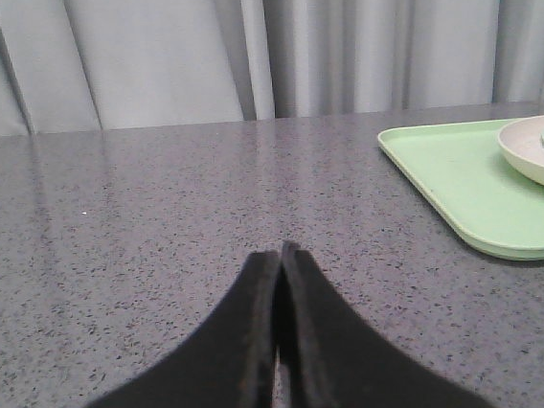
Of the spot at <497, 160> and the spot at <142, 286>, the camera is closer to the spot at <142, 286>.
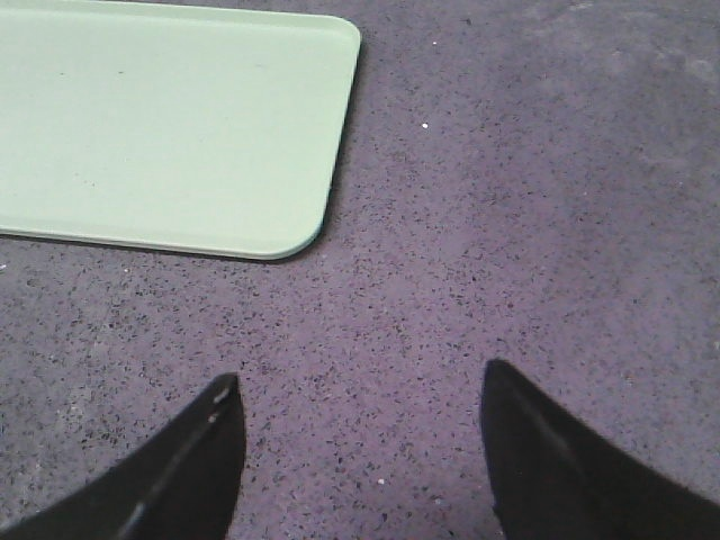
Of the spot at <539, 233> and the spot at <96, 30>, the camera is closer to the spot at <539, 233>.
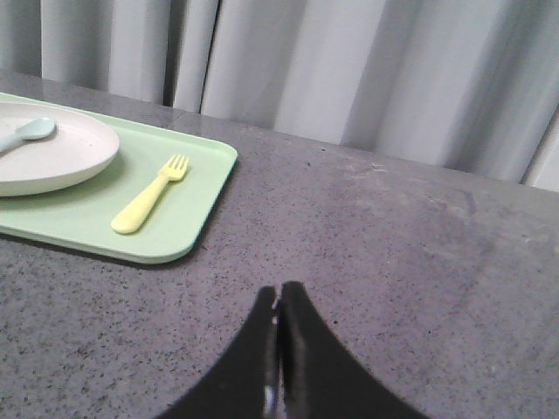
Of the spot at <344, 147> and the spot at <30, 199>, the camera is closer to the spot at <30, 199>.
